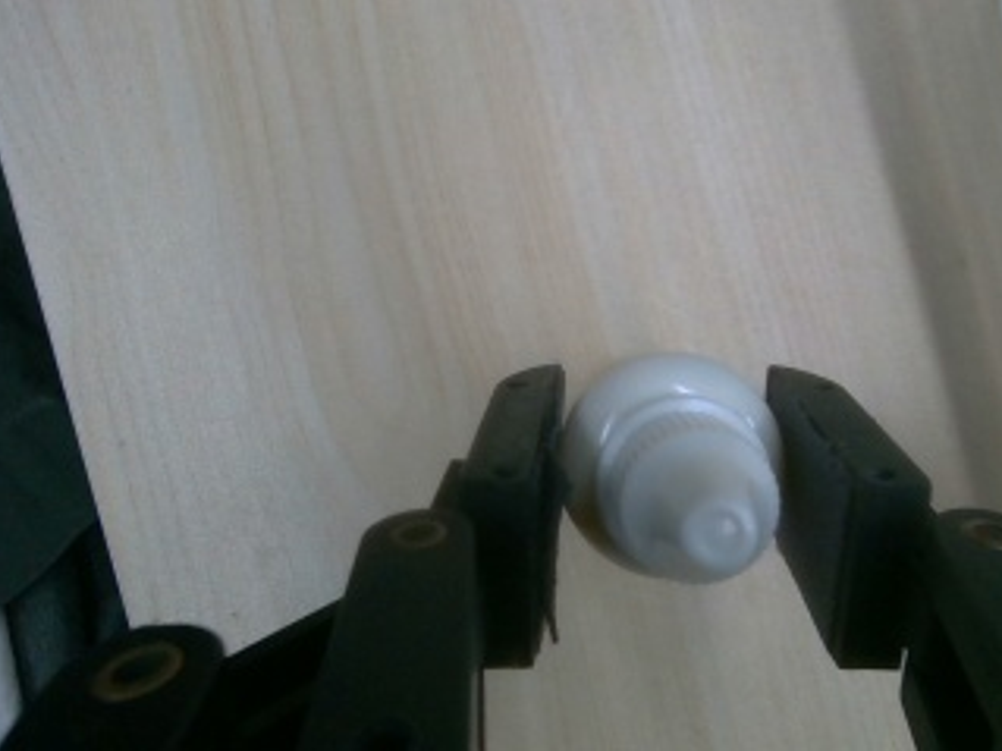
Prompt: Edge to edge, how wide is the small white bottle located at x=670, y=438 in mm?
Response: 27 millimetres.

